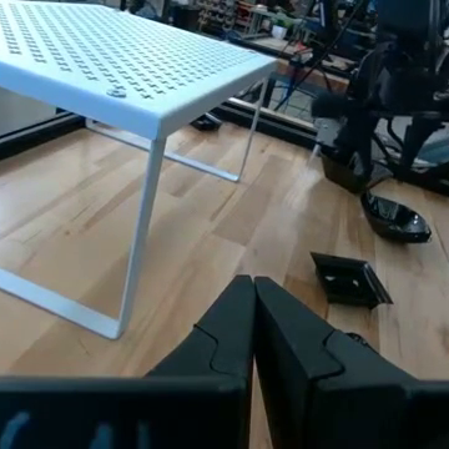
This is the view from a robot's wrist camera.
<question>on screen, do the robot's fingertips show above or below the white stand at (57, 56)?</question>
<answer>Below.</answer>
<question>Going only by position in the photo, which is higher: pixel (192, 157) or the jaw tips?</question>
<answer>Pixel (192, 157).</answer>
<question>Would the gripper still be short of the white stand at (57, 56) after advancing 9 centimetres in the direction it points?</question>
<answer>Yes.</answer>
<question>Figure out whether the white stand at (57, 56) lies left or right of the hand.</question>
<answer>Left.</answer>
